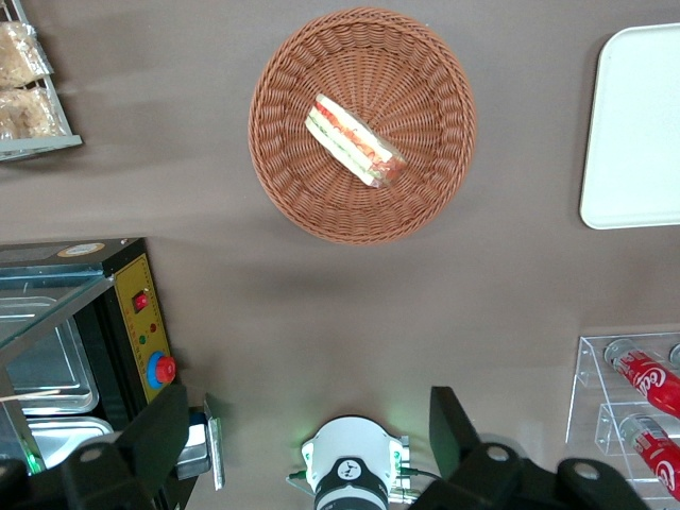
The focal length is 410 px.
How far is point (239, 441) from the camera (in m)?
0.788
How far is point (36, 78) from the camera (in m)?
0.532
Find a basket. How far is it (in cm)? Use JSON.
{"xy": [380, 64], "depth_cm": 54.0}
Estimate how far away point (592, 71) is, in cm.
54.4
